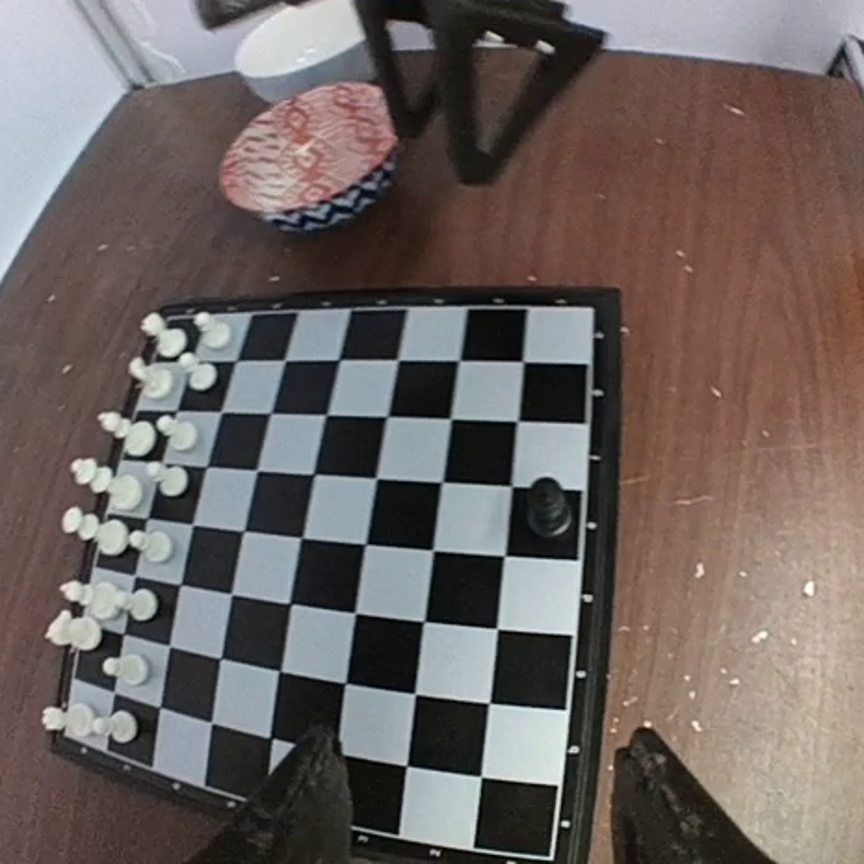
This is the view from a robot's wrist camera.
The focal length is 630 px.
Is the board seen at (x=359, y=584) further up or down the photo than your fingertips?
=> up
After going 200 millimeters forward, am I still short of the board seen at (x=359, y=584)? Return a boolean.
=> false
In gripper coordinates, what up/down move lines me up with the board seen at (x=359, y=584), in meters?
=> 0.084 meters down
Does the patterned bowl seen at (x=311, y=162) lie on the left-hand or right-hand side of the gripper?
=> left
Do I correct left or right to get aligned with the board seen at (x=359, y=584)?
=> left
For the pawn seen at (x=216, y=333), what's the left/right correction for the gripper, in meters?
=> 0.152 meters to the left
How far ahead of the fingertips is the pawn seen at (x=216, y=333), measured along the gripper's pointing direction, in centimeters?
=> 26.5 centimeters
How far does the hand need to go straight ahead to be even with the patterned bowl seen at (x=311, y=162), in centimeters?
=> 36.7 centimeters
